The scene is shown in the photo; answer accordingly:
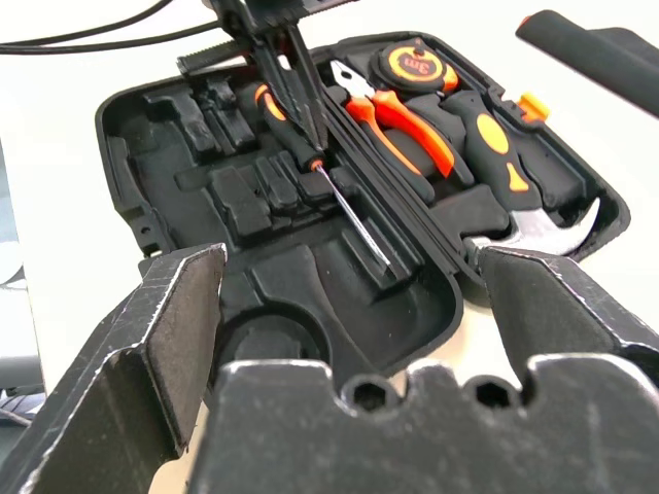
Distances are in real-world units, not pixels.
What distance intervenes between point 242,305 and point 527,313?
15.1 cm

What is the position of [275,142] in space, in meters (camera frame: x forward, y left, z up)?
(0.282, 0.034, 0.071)

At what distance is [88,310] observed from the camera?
0.216m

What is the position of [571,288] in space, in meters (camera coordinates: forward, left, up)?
(0.068, -0.041, -0.007)

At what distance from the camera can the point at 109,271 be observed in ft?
0.750

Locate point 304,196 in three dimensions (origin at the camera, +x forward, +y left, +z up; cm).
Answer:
(24.4, 1.2, 3.0)

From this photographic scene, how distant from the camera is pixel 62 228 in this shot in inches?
9.48

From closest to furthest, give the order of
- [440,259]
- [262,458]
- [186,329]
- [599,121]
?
[262,458]
[186,329]
[440,259]
[599,121]

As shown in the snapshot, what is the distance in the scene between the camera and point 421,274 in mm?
226

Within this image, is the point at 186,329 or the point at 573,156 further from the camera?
the point at 573,156

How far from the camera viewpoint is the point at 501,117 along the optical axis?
0.303 m

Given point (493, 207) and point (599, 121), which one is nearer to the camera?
point (493, 207)

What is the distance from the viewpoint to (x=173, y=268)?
75mm

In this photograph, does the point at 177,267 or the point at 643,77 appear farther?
the point at 643,77

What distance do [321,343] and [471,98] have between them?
22.1 centimetres

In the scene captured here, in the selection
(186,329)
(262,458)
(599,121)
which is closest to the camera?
(262,458)

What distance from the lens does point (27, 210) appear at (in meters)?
0.246

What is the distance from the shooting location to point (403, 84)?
312 millimetres

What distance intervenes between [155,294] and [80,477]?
27 millimetres

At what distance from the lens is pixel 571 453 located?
0.133 feet

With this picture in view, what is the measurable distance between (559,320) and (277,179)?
0.660 ft

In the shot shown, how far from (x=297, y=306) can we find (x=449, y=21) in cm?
38.8

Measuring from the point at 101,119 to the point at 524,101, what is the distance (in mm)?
306
